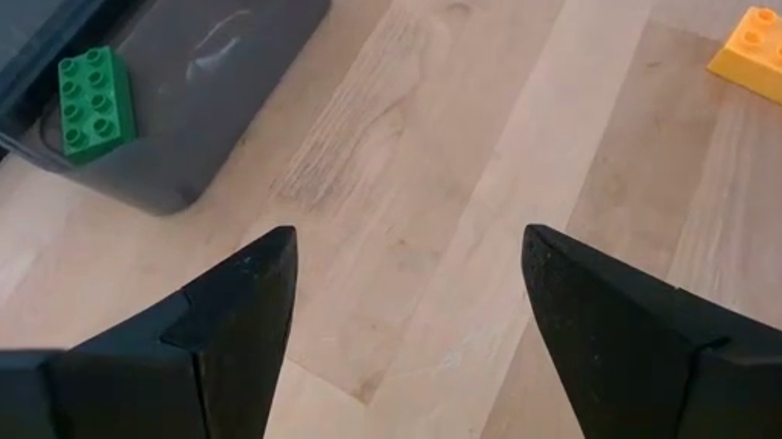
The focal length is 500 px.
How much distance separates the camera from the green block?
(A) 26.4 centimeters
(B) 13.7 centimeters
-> (A)
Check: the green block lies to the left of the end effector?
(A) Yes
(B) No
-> (A)
